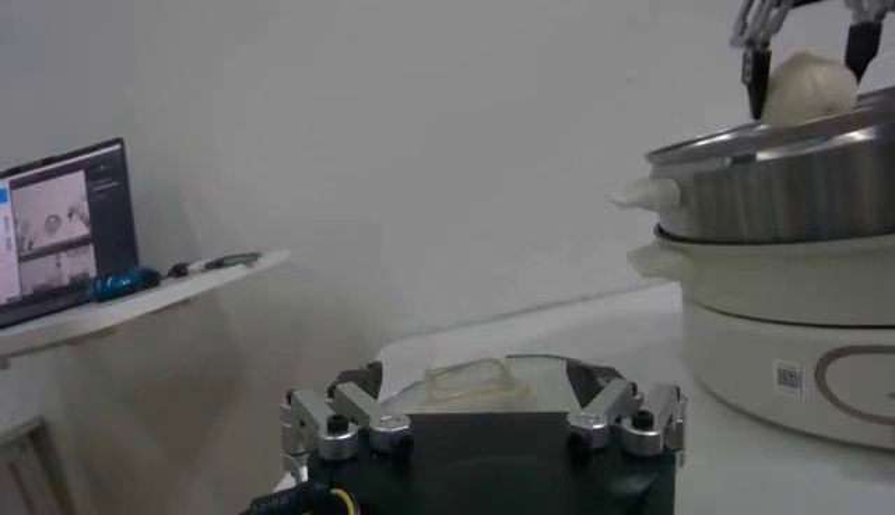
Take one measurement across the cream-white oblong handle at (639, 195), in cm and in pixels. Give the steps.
Real size ≈ 5.5 cm
Edges: (610, 195), (680, 195)
Size in pixels = 680 - 610 = 70 px
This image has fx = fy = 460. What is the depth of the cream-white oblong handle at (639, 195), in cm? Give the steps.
Depth = focal length × real size / size in pixels = 460 × 5.5 / 70 = 36.1 cm
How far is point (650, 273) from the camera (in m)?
0.388
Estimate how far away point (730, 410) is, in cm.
38.2
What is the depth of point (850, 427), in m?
0.297
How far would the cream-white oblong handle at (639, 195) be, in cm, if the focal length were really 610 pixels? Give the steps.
Depth = focal length × real size / size in pixels = 610 × 5.5 / 70 = 47.9 cm
